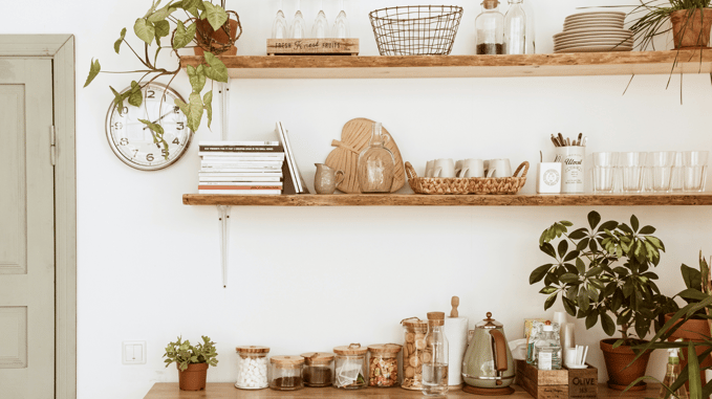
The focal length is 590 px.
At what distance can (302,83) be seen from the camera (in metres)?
2.32

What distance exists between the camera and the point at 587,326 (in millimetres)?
2041

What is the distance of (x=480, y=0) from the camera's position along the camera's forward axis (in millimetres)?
2328

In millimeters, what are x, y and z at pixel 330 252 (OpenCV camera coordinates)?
(-99, 210, 2324)

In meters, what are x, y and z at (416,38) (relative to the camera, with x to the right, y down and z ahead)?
(0.22, -0.58, 2.13)

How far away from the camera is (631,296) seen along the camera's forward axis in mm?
2006

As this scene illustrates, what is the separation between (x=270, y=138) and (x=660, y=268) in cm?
160

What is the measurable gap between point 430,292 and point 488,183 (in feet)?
1.70

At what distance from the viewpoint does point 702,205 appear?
222 centimetres

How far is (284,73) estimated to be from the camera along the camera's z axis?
2223 millimetres

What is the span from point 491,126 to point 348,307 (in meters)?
0.90

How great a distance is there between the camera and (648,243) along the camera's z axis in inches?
79.8

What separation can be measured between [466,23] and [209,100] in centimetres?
105

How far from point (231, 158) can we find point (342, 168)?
1.42 feet

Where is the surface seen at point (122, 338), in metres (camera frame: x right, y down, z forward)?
(-0.91, 0.54, 2.30)

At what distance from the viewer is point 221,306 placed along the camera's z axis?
7.59ft

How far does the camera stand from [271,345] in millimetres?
2311

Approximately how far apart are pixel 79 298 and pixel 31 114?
73 centimetres
